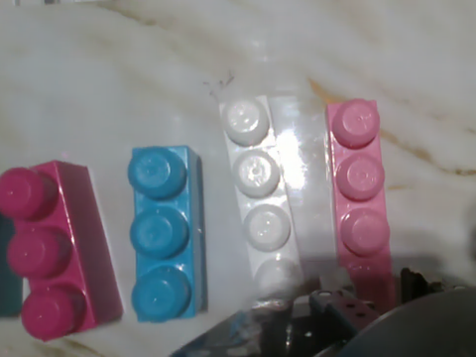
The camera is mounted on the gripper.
Operator: Estimate the distance that separates the pink brick seen at column 44, row 193 and the blue brick seen at column 165, row 168.
Robot: About 6.6 centimeters.
Operator: Looking at this picture, how long is the pink brick seen at column 44, row 193?
Robot: Roughly 9.3 centimeters at its longest.
Operator: the pink brick seen at column 44, row 193, width
Robot: 5.8 centimeters
Operator: What is the distance between the camera and the pink brick seen at column 44, row 193?
Robot: Depth: 23.7 centimeters.
